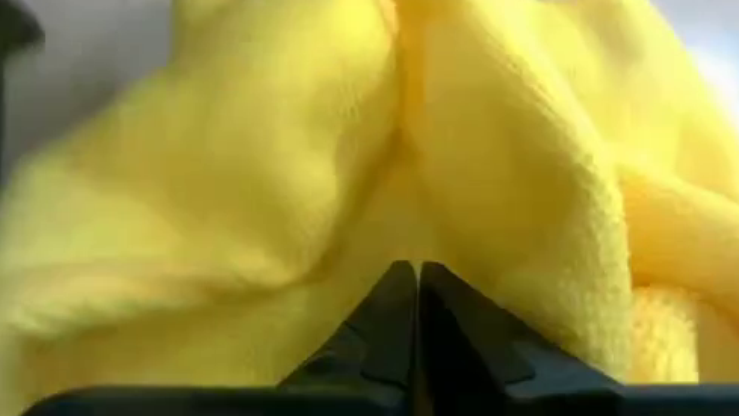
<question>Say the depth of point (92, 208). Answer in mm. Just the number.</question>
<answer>110</answer>
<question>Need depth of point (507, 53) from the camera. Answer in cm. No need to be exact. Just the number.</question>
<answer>11</answer>
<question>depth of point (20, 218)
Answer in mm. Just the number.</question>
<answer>106</answer>
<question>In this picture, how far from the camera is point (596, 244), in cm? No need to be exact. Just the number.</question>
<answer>9</answer>
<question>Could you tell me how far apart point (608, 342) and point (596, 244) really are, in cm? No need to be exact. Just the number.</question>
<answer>2</answer>
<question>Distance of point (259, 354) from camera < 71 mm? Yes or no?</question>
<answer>No</answer>
